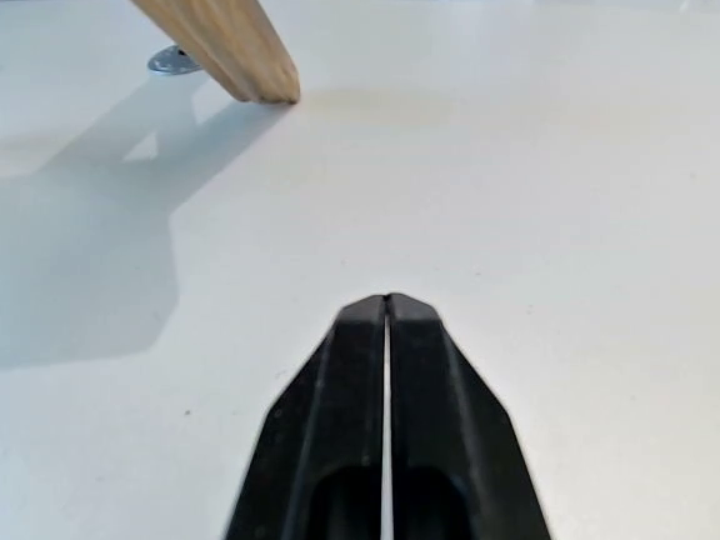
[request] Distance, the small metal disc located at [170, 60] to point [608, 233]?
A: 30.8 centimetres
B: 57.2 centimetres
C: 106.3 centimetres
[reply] A: 30.8 centimetres
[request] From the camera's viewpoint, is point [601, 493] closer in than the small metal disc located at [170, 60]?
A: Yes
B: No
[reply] A: Yes
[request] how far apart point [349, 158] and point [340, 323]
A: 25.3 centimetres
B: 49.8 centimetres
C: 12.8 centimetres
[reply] C: 12.8 centimetres
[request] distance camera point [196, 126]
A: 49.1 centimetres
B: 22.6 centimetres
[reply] B: 22.6 centimetres
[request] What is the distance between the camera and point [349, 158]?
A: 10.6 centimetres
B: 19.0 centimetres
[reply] B: 19.0 centimetres
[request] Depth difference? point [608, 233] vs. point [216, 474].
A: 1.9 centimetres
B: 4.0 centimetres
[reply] B: 4.0 centimetres
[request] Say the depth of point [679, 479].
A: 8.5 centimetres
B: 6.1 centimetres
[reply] A: 8.5 centimetres
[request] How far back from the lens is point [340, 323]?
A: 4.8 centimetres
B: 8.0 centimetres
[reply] B: 8.0 centimetres
